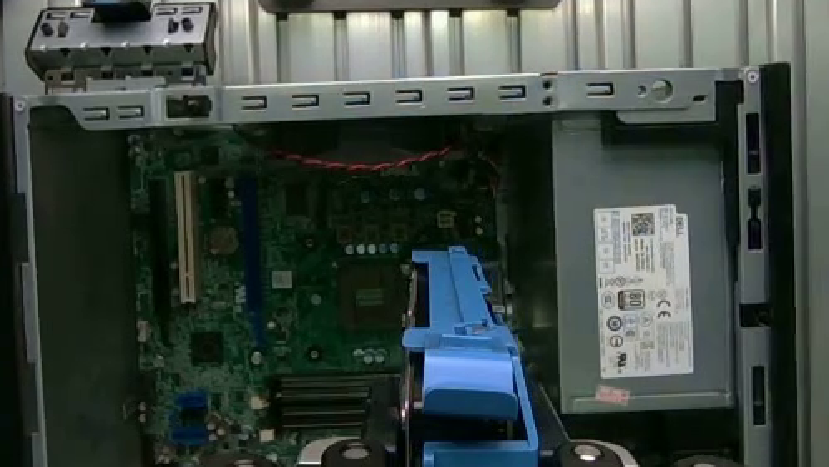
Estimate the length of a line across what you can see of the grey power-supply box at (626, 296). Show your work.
True size: about 11.9 cm
Edges: (620, 147), (632, 410)
Apparent size = sqrt((632 - 620)^2 + (410 - 147)^2) = 263 px
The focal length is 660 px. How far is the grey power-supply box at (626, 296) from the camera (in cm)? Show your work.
Distance = focal length * true size / apparent size = 660 * 11.9 / 263 = 29.9 cm
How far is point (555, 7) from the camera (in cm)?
45.2
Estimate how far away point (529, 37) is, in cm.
45.2
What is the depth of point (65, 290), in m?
0.324
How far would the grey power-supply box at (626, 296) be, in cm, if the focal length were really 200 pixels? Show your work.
Distance = focal length * true size / apparent size = 200 * 11.9 / 263 = 9.0 cm
